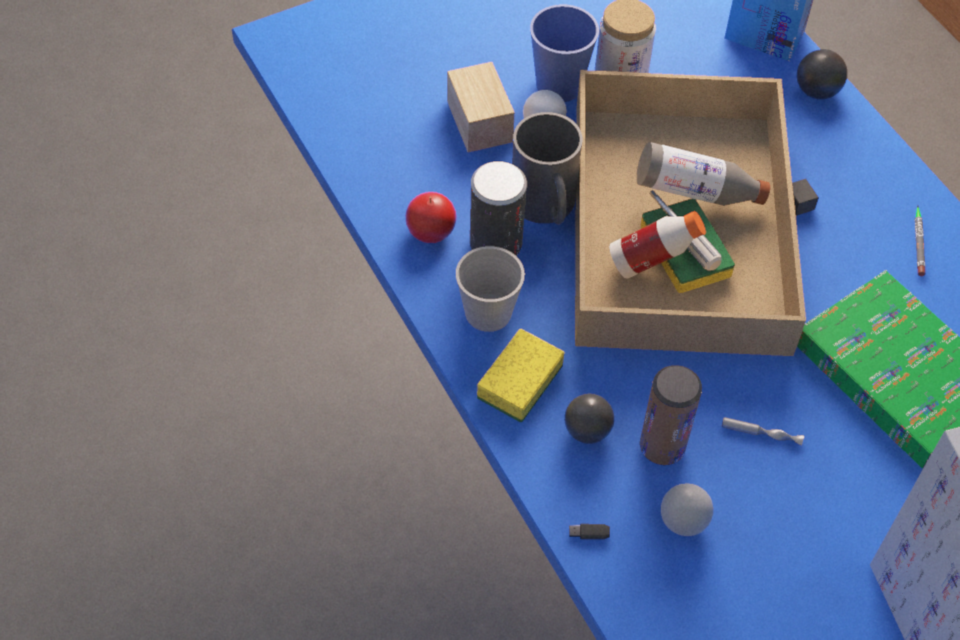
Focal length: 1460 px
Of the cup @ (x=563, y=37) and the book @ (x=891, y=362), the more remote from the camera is the cup.
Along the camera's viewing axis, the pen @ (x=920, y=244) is 1.83 metres out.
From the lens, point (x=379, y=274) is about 1.81 metres away.
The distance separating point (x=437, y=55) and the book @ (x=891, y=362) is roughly 0.75 metres.
